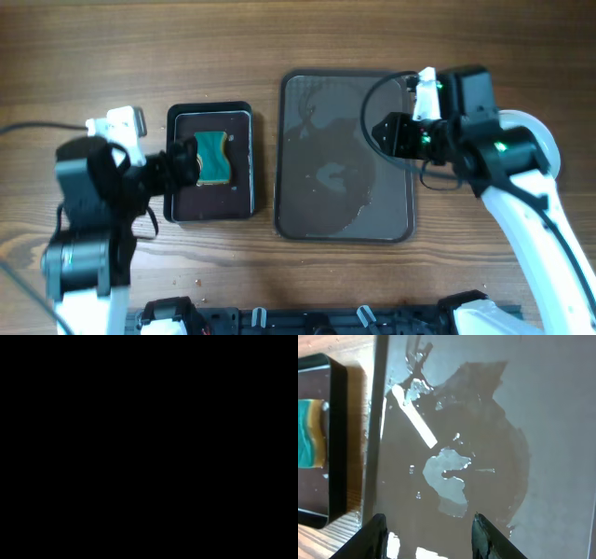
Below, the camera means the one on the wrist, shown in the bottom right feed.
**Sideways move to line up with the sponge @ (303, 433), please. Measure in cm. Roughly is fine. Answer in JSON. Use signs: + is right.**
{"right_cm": -21}

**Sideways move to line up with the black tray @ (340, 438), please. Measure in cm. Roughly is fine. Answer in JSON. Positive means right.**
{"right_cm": -14}

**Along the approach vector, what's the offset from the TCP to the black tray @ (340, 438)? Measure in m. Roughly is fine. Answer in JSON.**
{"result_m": 0.27}

